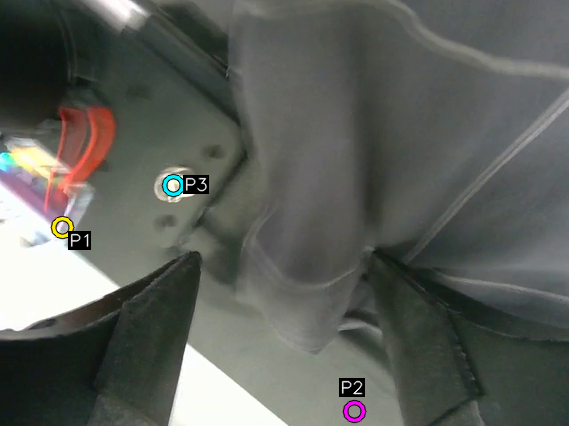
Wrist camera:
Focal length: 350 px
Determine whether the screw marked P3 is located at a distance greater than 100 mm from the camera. yes
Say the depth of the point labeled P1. about 172 mm
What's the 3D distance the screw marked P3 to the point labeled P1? about 70 mm
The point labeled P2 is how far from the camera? about 169 mm
